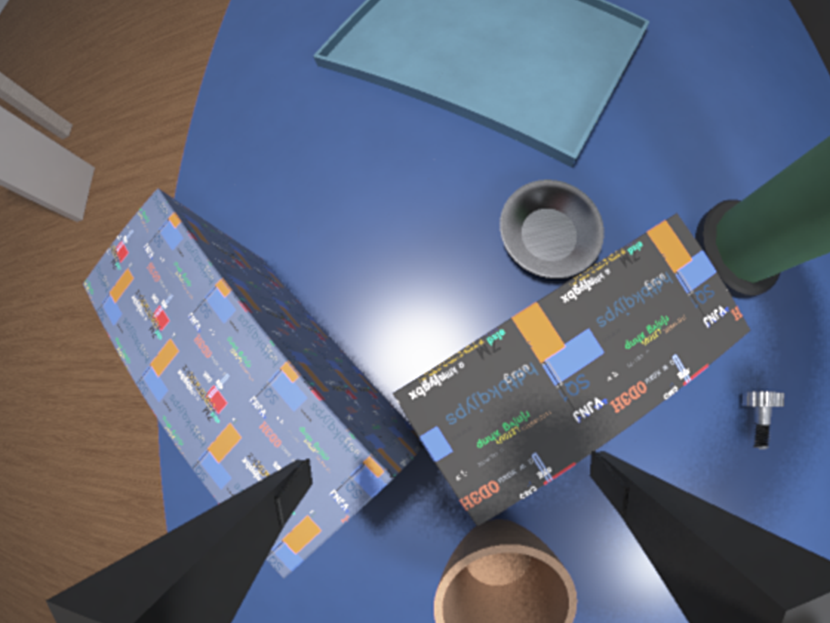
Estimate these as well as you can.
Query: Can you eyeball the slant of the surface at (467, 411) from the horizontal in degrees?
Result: roughly 0°
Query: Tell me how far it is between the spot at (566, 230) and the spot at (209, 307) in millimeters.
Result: roughly 273 millimeters
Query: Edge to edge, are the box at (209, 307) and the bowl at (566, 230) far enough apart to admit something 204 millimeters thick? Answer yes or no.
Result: no
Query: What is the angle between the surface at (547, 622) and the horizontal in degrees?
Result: roughly 86°
